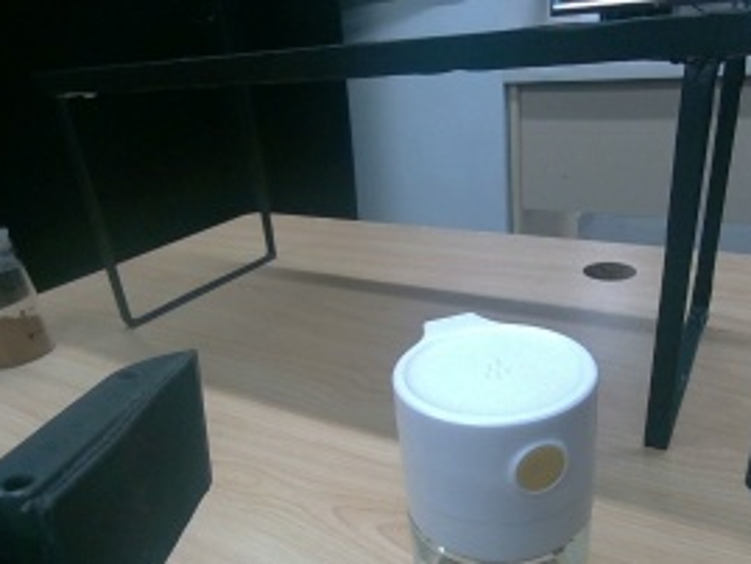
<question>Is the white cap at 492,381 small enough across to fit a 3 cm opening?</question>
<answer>No</answer>
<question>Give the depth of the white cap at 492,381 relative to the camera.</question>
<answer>About 0.205 m.</answer>
